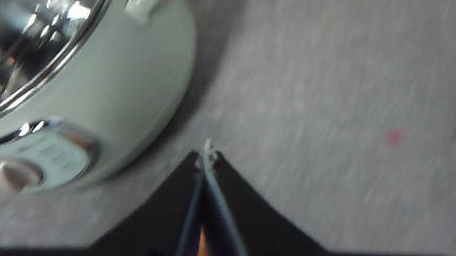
(1) How should I move, left or right, to get my gripper in line with the pot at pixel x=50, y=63?
Solution: Looks like left.
(2) With 100 mm more along my pointing direction, would I still be short of the lid? (Y/N)
Solution: Y.
(3) Check whether the lid lies right of the TCP. (Y/N)
Solution: N.
(4) If we only count the gripper's forward direction, how far is the pot from the fingertips?
Solution: Something like 186 mm.
